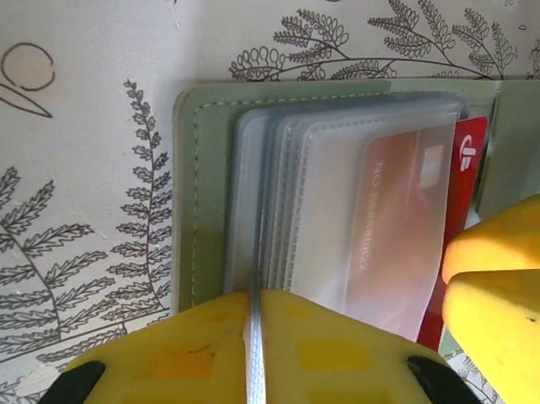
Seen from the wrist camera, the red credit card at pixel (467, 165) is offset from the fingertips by six centimetres right.
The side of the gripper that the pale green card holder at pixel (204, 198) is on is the left.
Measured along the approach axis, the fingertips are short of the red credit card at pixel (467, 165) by four centimetres.
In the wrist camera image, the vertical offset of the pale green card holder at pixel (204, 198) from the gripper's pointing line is three centimetres up.
